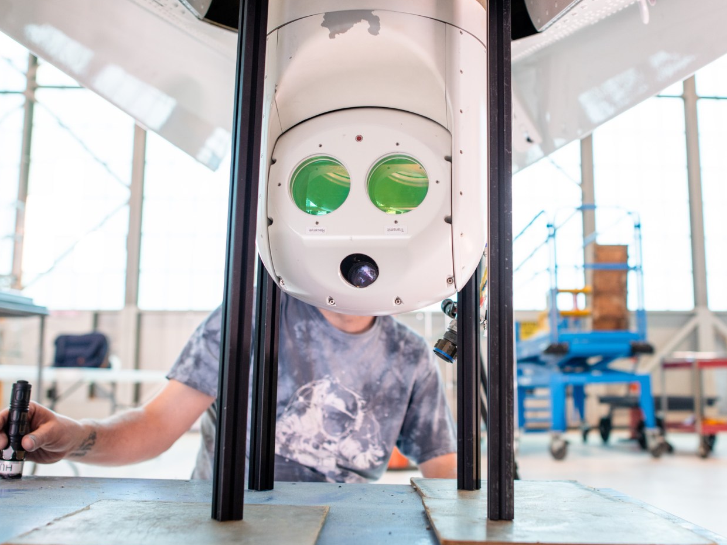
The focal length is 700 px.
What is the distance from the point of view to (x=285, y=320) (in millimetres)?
1500

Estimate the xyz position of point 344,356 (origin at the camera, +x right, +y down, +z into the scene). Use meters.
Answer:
(-0.04, 0.18, 1.48)

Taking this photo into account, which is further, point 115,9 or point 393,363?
point 393,363

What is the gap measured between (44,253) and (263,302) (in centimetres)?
830

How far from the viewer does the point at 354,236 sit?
88cm

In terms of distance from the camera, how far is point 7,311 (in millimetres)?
3808

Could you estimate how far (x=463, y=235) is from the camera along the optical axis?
91 centimetres

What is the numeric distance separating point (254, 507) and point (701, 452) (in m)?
5.15

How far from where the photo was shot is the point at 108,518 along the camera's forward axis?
2.60ft

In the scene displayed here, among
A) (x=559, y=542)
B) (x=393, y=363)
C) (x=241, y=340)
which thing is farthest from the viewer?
(x=393, y=363)

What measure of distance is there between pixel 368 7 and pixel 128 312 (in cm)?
814

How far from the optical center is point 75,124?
881 centimetres

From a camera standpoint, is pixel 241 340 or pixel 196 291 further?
pixel 196 291

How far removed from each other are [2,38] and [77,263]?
9.43ft

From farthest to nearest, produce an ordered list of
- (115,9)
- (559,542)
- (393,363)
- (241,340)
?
(393,363), (115,9), (241,340), (559,542)

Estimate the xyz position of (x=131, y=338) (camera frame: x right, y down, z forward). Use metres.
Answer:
(-2.72, 0.77, 8.58)

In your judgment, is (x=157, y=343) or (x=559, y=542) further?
(x=157, y=343)

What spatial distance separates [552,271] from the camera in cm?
525

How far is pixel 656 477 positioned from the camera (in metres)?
3.99

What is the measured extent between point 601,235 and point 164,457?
5264 mm

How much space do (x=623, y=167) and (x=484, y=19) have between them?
8.33 m

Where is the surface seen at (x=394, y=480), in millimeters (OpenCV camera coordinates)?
(188, 1222, 4147)

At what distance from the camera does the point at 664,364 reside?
6.16m
